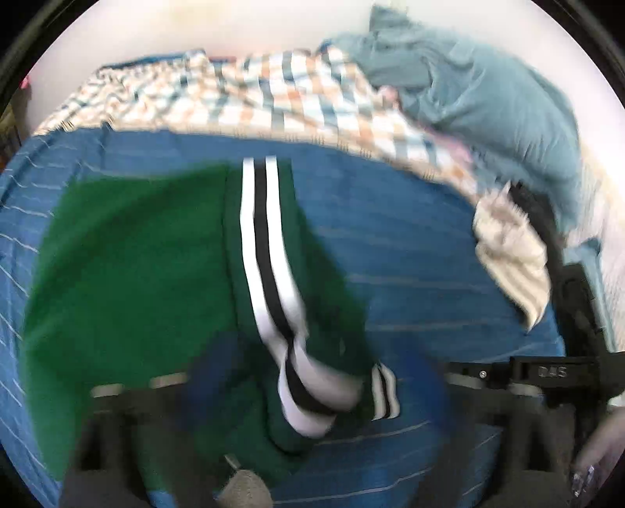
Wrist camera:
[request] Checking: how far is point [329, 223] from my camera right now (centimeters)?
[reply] 35.1cm
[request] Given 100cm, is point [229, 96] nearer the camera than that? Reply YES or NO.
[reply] YES
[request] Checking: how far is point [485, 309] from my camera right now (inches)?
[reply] 13.7in
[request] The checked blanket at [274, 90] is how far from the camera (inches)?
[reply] 20.4in
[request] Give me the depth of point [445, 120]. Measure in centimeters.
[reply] 45.3cm
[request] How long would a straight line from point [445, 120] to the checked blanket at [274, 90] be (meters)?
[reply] 0.455m
